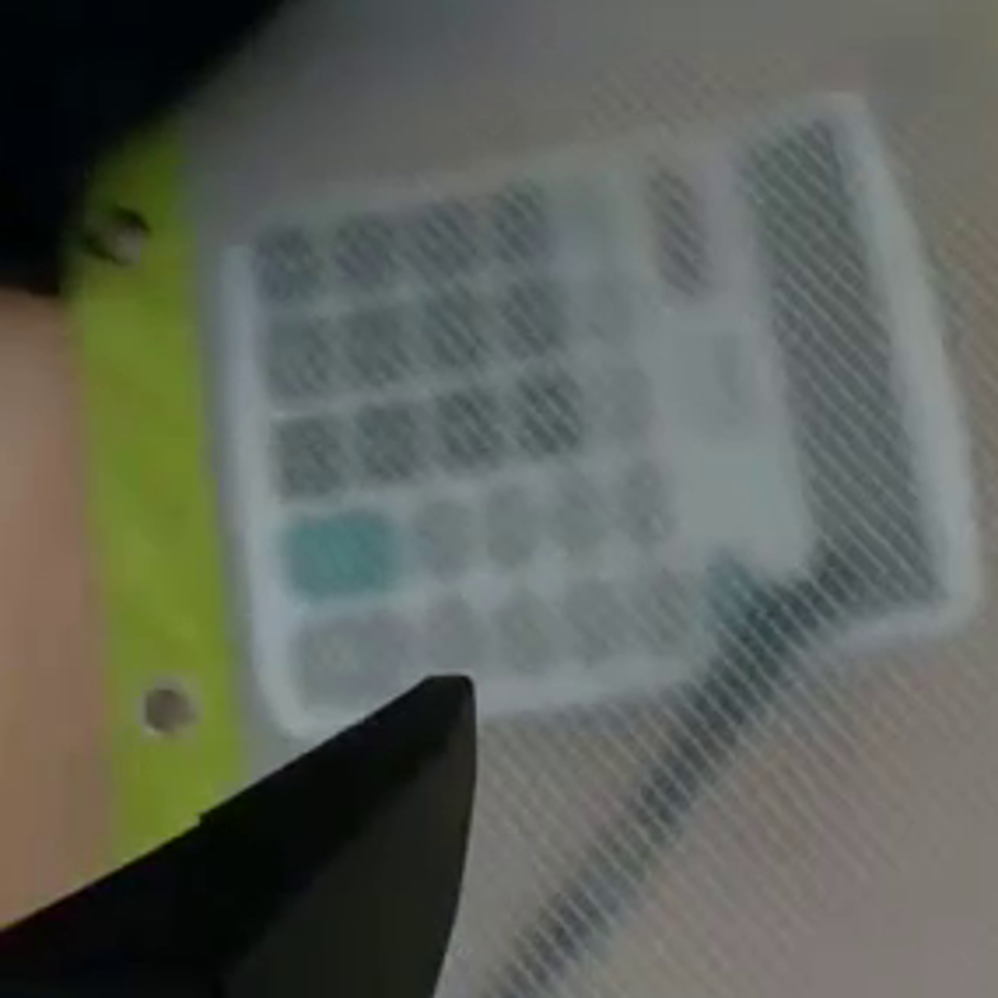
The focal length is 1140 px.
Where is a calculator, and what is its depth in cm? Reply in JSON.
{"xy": [569, 411], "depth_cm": 26.4}
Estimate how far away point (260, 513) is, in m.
0.249
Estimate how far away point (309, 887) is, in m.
0.068
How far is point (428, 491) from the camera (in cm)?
25.5
